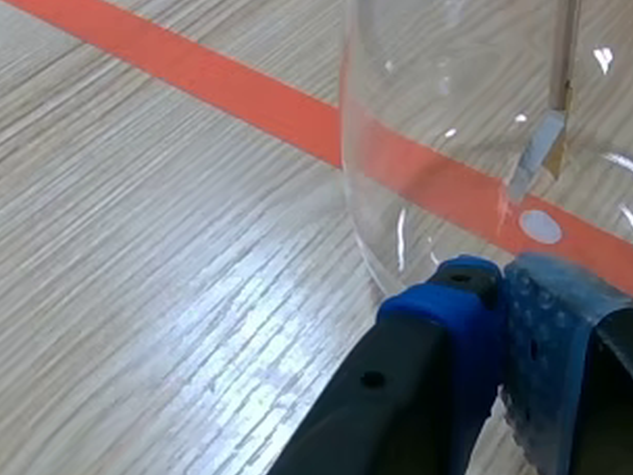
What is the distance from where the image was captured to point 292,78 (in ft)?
0.856

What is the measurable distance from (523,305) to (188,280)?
0.347 ft

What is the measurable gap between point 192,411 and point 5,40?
6.46 inches

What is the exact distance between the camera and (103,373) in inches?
7.75

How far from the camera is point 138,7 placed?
0.295m

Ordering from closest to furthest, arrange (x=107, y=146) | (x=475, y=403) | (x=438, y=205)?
(x=475, y=403), (x=438, y=205), (x=107, y=146)

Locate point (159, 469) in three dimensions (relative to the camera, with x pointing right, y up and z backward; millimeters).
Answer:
(-33, -49, -179)

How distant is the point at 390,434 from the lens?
3.69 inches

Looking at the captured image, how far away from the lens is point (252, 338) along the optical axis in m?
0.198

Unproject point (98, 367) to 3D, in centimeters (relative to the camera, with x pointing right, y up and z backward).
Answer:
(-5.0, -3.0, -19.8)

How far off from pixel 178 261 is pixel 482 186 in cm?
9.3

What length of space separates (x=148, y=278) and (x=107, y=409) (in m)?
0.037

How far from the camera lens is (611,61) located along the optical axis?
5.26 inches

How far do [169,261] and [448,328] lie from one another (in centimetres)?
11.3

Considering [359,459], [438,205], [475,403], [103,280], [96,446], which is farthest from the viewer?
[103,280]

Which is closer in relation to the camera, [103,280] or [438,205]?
[438,205]

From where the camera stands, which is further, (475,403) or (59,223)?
(59,223)

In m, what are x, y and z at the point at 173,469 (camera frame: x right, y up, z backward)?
(-0.030, -0.049, -0.178)

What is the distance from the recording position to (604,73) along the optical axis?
0.135 meters

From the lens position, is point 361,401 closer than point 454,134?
Yes

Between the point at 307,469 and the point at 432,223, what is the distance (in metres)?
0.083

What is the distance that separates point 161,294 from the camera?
21.0 cm

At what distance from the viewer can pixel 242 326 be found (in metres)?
0.201
